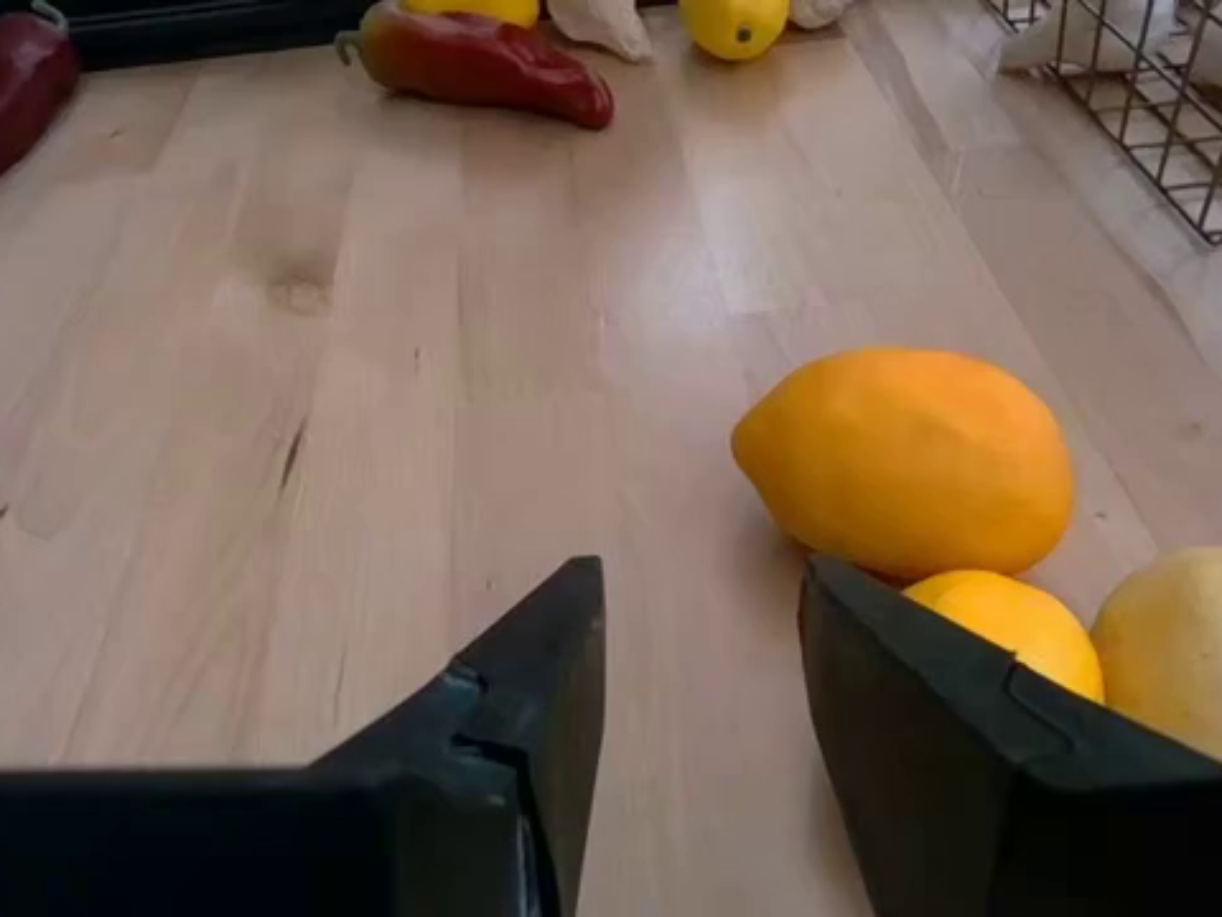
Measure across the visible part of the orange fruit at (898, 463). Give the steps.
Actual size ~ 7.6 cm
Opposite edges: (737, 463), (1070, 463)
Apparent size = 1070 - 737 = 333 px
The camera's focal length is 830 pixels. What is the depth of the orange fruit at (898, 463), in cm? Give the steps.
Distance = focal length * actual size / apparent size = 830 * 7.6 / 333 = 18.9 cm
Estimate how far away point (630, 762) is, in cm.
18.9
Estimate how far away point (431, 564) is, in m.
0.227
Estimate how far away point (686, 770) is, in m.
0.187
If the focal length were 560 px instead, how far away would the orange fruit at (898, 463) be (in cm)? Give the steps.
Distance = focal length * actual size / apparent size = 560 * 7.6 / 333 = 12.8 cm
